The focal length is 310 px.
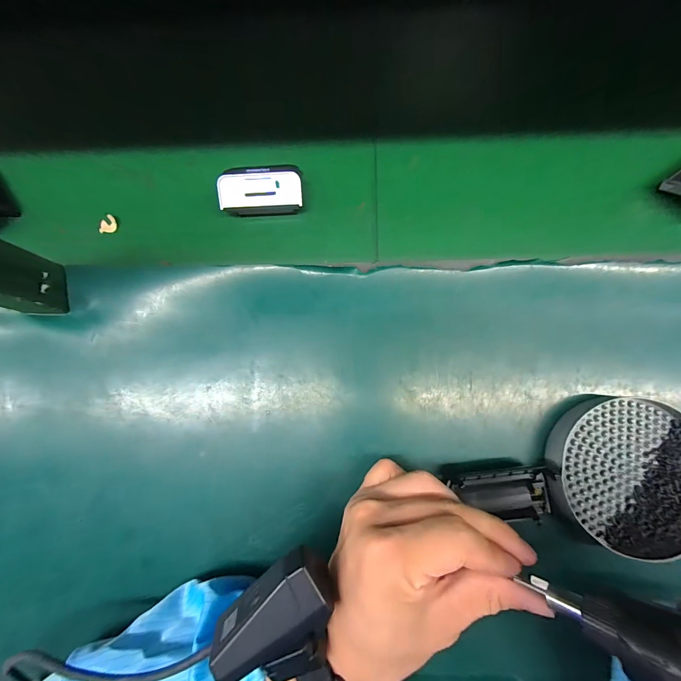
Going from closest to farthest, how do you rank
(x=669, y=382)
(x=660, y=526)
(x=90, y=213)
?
(x=660, y=526), (x=669, y=382), (x=90, y=213)

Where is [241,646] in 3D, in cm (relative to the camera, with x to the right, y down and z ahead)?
(-5.1, 16.0, 16.1)

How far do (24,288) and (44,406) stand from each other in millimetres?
110

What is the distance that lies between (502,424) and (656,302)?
0.560 ft

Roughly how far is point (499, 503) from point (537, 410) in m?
0.081

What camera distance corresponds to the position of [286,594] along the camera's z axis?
6.44 inches

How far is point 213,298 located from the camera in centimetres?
27.3

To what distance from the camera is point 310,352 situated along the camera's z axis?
10.50 inches

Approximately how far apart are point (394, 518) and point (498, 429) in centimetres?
13.1

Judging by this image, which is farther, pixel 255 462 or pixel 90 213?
pixel 90 213

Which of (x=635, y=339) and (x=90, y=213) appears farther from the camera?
(x=90, y=213)

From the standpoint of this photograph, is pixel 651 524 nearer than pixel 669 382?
Yes

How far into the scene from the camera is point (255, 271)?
27.3 cm

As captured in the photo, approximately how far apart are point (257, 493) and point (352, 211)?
0.268 m

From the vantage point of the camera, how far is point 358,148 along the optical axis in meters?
0.306

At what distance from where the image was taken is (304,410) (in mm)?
263

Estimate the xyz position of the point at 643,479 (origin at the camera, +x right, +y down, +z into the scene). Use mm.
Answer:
(231, 106, 235)

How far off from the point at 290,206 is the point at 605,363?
1.003 ft

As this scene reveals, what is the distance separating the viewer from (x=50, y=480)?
0.898 ft

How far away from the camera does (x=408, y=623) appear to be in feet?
0.516

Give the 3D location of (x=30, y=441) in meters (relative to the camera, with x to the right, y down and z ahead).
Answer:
(-0.276, 0.090, 0.275)

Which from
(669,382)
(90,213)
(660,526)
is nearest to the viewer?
(660,526)

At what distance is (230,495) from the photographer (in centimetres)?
25.9
